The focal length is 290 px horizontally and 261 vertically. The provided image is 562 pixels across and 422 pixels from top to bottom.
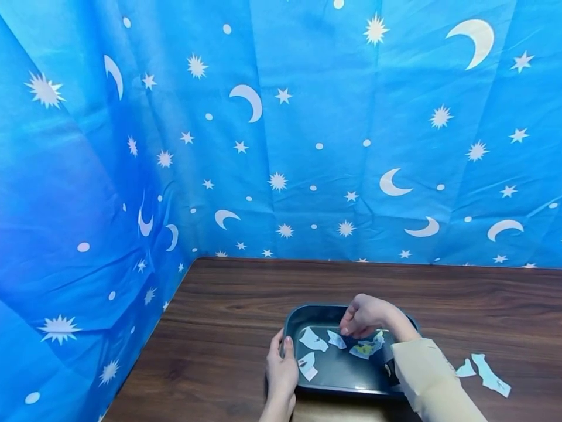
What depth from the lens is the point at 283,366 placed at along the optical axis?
18.12 inches

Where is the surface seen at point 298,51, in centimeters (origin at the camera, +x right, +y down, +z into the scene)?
(2.9, -28.1, 45.7)

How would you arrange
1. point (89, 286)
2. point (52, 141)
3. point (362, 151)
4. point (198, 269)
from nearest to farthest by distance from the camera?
point (52, 141) < point (89, 286) < point (362, 151) < point (198, 269)

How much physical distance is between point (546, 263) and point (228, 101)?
792 millimetres

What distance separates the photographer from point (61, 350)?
0.406 metres

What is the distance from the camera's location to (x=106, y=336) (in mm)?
457

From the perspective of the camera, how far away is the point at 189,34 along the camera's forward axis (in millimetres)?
483

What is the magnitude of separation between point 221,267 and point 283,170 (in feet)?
1.208

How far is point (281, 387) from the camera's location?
0.426 m

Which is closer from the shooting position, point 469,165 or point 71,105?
point 71,105

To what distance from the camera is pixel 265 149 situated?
58.2 centimetres

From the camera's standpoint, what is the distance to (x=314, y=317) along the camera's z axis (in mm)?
599

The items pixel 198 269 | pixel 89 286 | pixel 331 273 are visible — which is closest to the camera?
pixel 89 286

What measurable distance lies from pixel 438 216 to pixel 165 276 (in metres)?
0.624

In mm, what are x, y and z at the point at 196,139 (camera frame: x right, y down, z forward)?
(-177, -168, 612)

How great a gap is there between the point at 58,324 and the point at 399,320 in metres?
0.473

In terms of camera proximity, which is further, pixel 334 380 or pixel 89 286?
pixel 334 380

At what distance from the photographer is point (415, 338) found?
391 mm

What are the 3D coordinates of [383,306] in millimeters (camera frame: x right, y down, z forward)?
(156, 161, 435)

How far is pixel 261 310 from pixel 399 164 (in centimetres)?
45.1

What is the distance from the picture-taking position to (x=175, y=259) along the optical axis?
2.382ft

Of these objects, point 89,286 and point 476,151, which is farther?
point 476,151

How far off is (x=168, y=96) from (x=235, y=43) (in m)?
0.172
